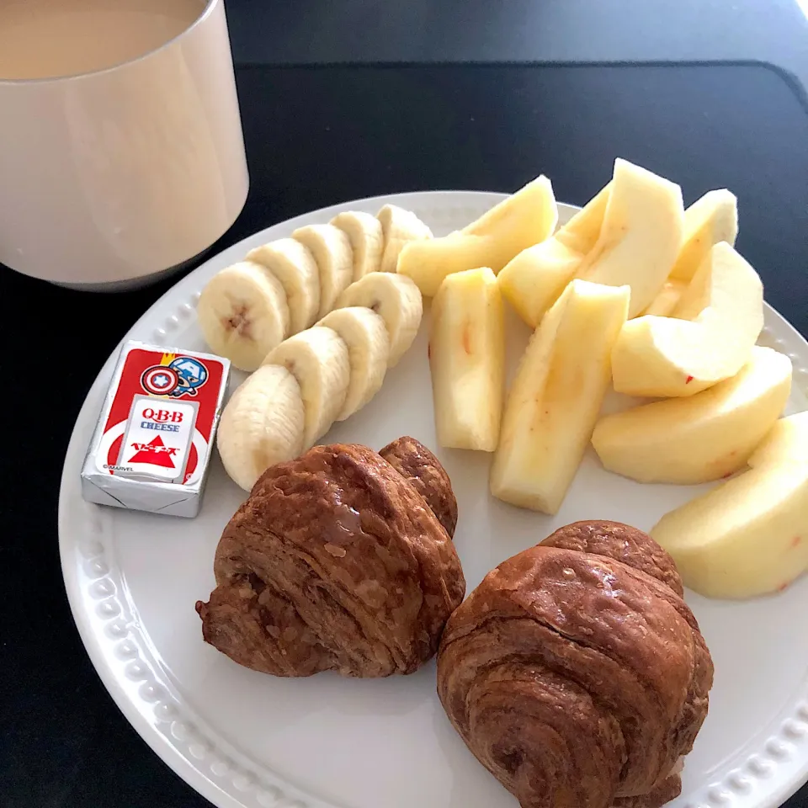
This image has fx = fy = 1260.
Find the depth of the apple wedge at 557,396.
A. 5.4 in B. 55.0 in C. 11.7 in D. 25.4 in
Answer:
C
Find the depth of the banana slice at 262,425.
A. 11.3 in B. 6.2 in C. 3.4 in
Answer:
A
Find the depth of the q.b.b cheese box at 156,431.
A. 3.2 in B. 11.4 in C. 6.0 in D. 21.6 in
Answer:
B
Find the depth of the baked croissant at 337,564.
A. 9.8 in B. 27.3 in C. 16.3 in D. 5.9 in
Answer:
A
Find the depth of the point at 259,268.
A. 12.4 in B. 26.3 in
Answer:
A
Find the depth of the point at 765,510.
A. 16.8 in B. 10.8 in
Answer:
B
